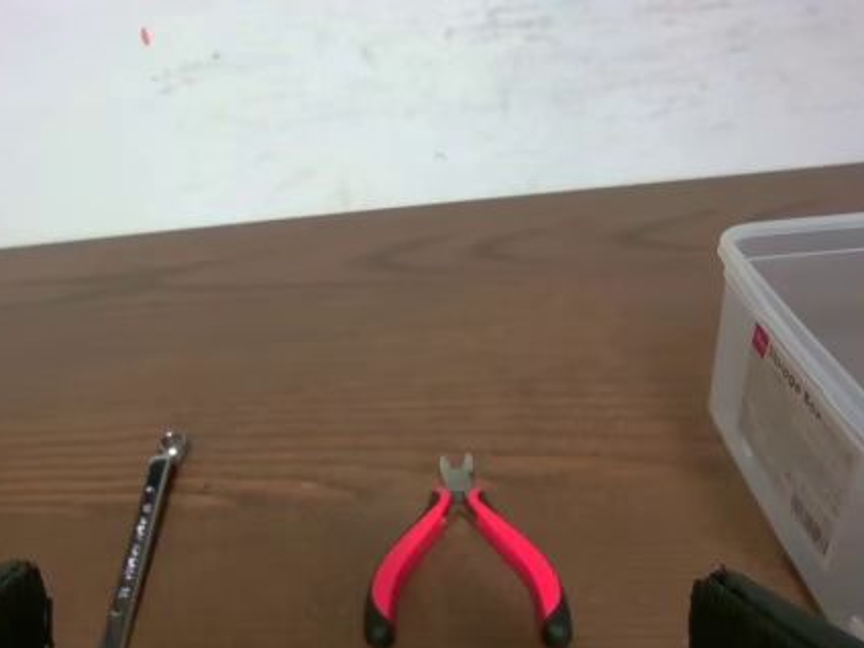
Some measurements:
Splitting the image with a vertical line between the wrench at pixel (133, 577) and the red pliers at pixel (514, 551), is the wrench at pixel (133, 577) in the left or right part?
Left
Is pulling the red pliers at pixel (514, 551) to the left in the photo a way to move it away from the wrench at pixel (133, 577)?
No
